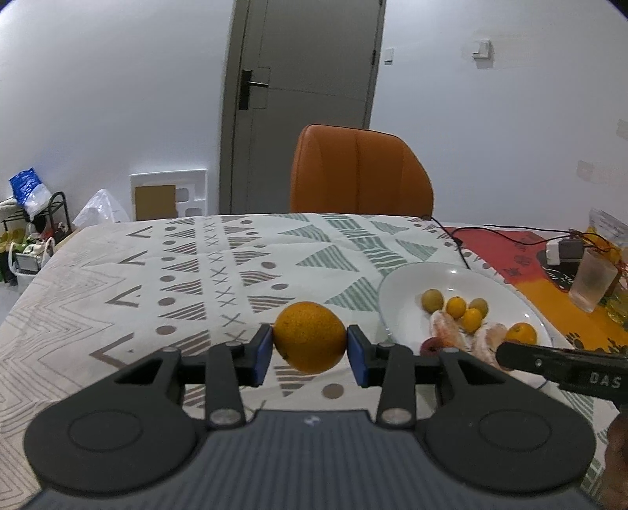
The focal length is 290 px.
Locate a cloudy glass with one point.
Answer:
[591,281]

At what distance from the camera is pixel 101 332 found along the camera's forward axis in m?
0.21

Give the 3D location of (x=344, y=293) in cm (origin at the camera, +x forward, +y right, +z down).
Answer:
(32.7, 3.6, 3.5)

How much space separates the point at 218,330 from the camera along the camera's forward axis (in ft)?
0.80

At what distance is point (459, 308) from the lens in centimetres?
29.1

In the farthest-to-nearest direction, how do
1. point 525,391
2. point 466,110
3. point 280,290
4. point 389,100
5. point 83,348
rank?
1. point 389,100
2. point 466,110
3. point 280,290
4. point 83,348
5. point 525,391

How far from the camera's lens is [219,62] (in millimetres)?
1228

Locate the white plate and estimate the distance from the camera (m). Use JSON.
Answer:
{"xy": [408, 283], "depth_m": 0.314}

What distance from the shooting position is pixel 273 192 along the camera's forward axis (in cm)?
169.3

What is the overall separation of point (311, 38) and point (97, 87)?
4.021ft

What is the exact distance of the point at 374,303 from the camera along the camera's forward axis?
0.32 m

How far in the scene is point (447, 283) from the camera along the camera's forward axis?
0.33 meters

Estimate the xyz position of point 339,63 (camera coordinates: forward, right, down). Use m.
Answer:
(1.412, 0.160, -1.153)

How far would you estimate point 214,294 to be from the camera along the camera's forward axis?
0.29 m

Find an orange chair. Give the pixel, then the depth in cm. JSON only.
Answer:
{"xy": [359, 173], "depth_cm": 81.7}

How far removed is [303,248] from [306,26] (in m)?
1.55

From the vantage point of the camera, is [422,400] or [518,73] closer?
[422,400]

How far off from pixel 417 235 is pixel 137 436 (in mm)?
517

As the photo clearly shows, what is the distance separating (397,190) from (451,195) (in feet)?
1.44

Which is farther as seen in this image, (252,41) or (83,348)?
(252,41)
